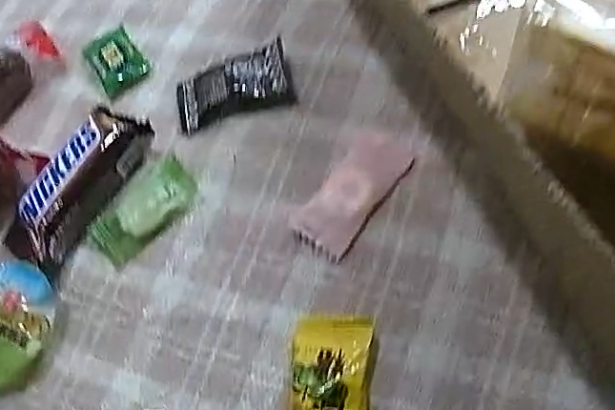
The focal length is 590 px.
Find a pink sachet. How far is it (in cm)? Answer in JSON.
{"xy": [376, 163], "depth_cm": 20.9}
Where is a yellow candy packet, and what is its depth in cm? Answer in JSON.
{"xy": [334, 348], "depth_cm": 18.3}
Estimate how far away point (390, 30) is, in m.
0.231
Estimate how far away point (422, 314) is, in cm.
18.9
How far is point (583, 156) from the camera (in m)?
0.139
